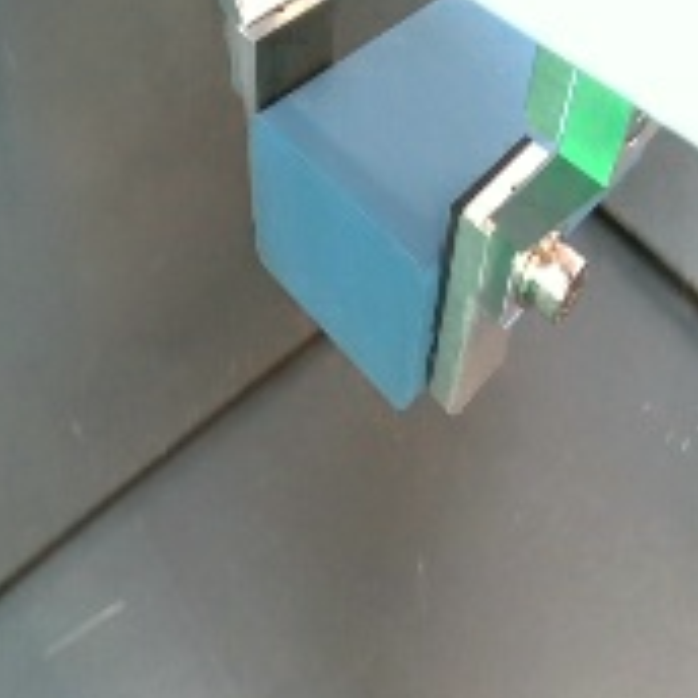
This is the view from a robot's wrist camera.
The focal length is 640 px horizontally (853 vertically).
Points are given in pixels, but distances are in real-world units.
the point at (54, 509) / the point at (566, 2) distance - 215 mm.
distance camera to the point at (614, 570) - 245 mm.
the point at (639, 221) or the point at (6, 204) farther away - The point at (639, 221).
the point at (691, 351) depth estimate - 300 mm.
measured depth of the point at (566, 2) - 74 mm.
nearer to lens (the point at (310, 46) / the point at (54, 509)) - The point at (310, 46).
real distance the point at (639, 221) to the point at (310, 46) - 231 mm.
